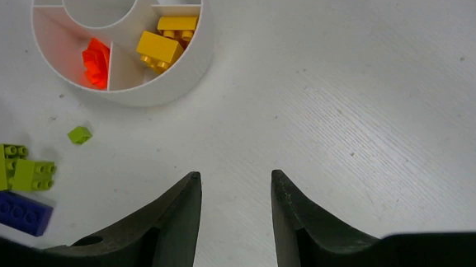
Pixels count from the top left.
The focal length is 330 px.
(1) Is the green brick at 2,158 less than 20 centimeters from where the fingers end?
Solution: No
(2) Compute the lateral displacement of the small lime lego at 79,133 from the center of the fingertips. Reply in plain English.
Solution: Measured left/right from the fingertips, the small lime lego at 79,133 sits 16.8 centimeters left.
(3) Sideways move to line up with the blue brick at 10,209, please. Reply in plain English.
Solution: Laterally, the blue brick at 10,209 lies away from the gripper tips by 24.3 centimeters left.
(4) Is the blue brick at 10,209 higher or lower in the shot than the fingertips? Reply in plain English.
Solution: In the shot, the blue brick at 10,209 appears lower than the fingertips.
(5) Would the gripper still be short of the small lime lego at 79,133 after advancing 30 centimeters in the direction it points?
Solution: No
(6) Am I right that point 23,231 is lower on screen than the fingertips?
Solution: Yes.
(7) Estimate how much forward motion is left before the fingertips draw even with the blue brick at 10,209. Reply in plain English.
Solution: Along the gripper's pointing direction, the blue brick at 10,209 lies ahead of the fingertips by 7.7 centimeters.
